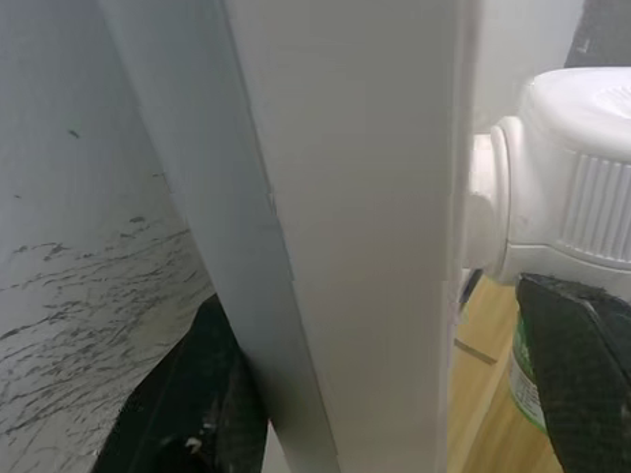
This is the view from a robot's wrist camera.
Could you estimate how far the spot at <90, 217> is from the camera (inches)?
It's 3.5 inches away.
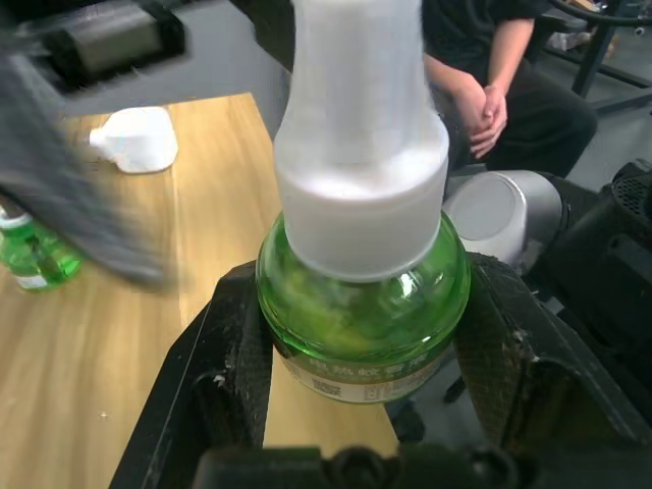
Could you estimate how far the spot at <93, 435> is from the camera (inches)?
It's 7.6 inches away.
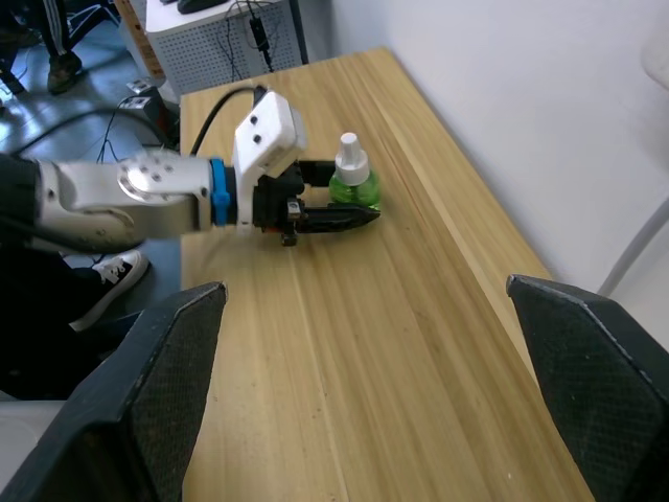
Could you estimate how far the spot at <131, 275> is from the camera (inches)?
It's 45.5 inches away.
